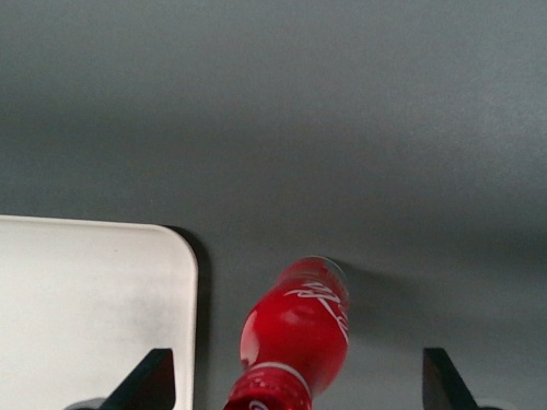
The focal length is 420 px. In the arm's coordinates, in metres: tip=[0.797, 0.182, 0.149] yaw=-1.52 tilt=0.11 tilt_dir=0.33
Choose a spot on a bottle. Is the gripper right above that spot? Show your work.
Bottle: pixel (294, 342)
Where the gripper would land: (293, 356)
Offset right in the image ≈ -0.001 m
Offset up in the image ≈ 0.002 m
Image right, in the arm's axes = (cos(yaw), sin(yaw)) = (cos(-1.52), sin(-1.52)) = (0.051, -0.999)
Image up, in the arm's axes = (-sin(yaw), cos(yaw)) = (0.999, 0.051)
Move = offset right × image right + offset up × image up = -0.001 × (0.051, -0.999) + 0.002 × (0.999, 0.051) = (0.002, 0.001) m
Goal = tip + move = (0.797, 0.182) + (0.002, 0.001) = (0.799, 0.183) m
Distance to move = √(0.002² + 0.001²) = 0.002 m
Lined up (within 0.02 m)? 0.002 < 0.02, so yes
